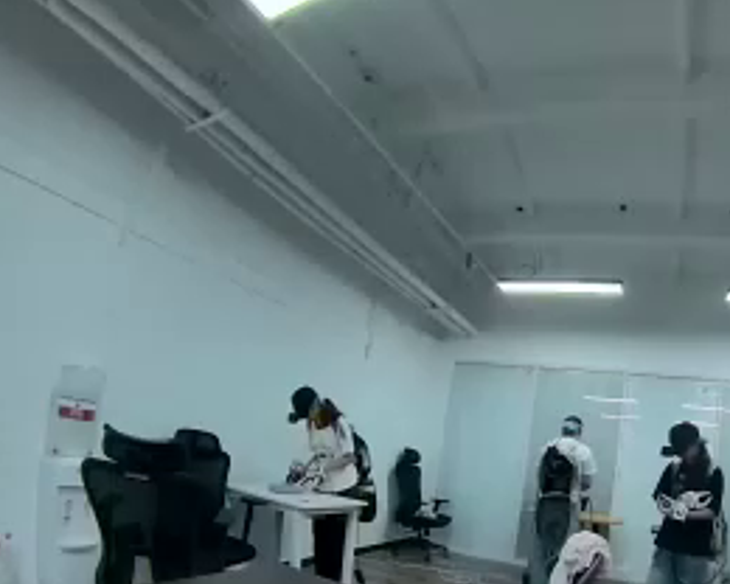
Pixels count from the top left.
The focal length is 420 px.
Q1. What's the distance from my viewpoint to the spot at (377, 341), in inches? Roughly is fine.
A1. The camera is 204 inches from the spot at (377, 341).

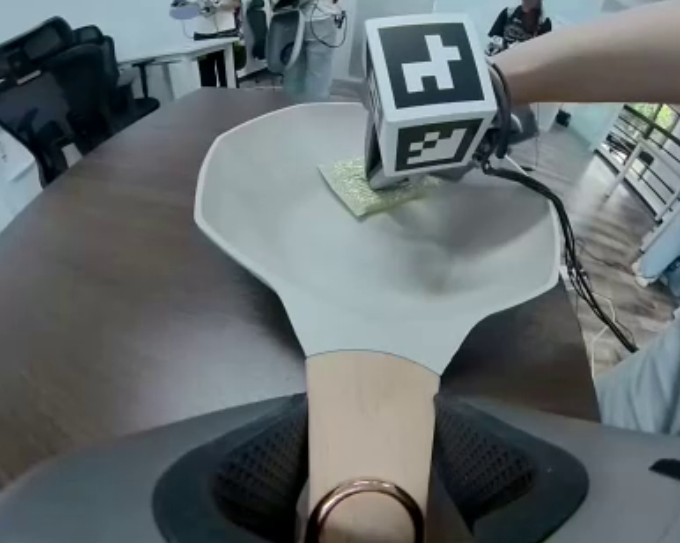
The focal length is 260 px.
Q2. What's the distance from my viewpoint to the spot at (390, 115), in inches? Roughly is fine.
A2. The camera is 5 inches from the spot at (390, 115).

